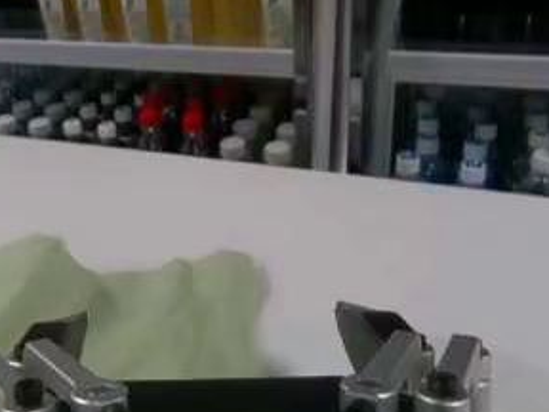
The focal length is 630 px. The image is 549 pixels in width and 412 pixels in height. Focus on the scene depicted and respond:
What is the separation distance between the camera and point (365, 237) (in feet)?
1.057

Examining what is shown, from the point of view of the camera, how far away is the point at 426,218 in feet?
1.103

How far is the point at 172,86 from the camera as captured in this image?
1.026 meters

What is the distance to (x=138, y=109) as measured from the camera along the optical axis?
42.09 inches

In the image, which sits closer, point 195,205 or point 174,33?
point 195,205

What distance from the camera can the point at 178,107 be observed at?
1004 millimetres

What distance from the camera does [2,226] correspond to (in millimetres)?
341

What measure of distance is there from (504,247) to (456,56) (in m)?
0.492

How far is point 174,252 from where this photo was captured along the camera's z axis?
316 millimetres

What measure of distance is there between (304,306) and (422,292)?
0.053 m

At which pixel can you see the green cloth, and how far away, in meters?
(40, 306), 0.262 meters

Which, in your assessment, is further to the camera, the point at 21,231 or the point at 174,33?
the point at 174,33

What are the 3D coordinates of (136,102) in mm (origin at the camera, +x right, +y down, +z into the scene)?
(-247, -185, 1084)

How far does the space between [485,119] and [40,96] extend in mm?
769

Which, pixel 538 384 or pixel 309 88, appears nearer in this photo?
pixel 538 384

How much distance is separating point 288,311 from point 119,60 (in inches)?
27.95

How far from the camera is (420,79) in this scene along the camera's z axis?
780 millimetres

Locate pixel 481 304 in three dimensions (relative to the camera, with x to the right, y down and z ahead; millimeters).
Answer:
(87, 41, 279)
